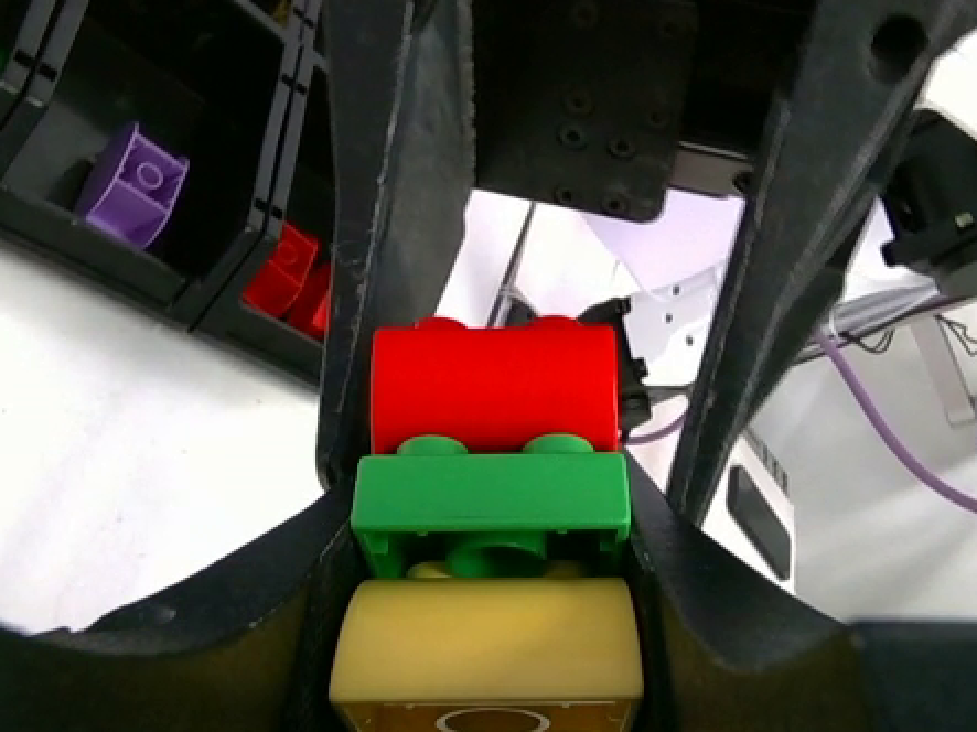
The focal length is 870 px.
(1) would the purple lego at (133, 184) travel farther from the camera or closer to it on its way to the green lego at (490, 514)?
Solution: Closer
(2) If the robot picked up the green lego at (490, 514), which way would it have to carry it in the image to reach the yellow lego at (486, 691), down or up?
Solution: Down
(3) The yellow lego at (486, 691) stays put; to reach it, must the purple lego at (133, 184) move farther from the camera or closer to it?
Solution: Closer
